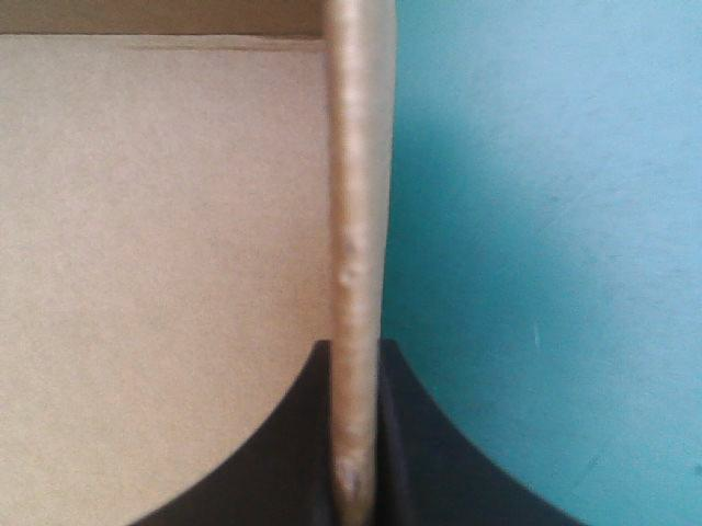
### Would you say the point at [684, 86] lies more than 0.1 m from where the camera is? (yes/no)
Yes.

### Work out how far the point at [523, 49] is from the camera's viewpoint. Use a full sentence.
The distance from the camera to the point at [523, 49] is 0.208 m.

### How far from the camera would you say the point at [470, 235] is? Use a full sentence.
In camera coordinates, the point at [470, 235] has a depth of 0.223 m.

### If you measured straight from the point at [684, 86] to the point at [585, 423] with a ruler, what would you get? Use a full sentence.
The distance of the point at [684, 86] from the point at [585, 423] is about 0.133 m.

